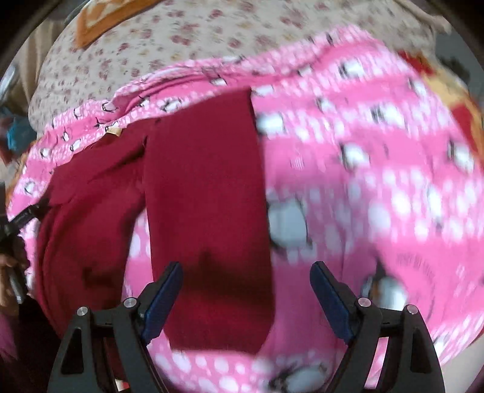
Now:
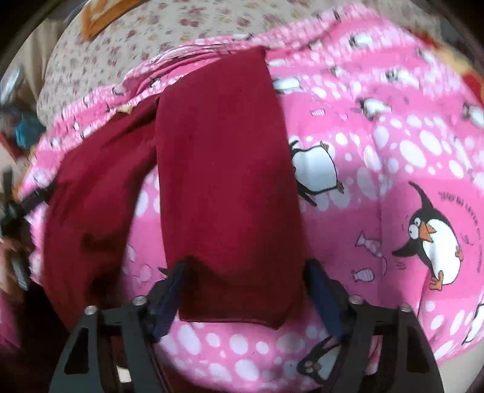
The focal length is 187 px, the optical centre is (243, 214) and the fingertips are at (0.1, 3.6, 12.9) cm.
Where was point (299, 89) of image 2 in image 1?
[282, 130]
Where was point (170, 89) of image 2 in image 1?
[159, 127]
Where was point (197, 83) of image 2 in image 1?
[184, 124]
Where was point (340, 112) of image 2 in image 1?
[319, 161]
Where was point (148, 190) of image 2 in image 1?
[140, 233]
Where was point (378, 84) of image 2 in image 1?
[361, 126]
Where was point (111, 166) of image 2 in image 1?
[102, 198]
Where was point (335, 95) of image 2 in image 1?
[318, 138]
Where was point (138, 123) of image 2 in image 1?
[127, 160]
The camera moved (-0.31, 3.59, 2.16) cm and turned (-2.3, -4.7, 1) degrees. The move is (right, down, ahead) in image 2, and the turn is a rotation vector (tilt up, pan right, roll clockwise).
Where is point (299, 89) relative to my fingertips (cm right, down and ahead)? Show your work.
Same point in image 1: (282, 130)
Lens distortion: too large to triangulate
Estimated depth ~ 17.2 cm
Right of the camera ~ 6.4 cm
Down from the camera ~ -14.4 cm
Offset = (right, down, depth) - fingertips = (6.4, -14.4, 17.2) - (0.1, 3.6, 12.9) = (6.3, -18.0, 4.3) cm
Between the fingers? no
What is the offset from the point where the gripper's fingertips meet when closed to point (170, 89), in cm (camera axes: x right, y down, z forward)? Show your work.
Same point in image 1: (159, 127)
Lens distortion: too large to triangulate
Estimated depth ~ 15.7 cm
Right of the camera ~ -7.9 cm
Down from the camera ~ -13.6 cm
Offset = (right, down, depth) - fingertips = (-7.9, -13.6, 15.7) - (0.1, 3.6, 12.9) = (-8.0, -17.2, 2.8) cm
Between the fingers? no
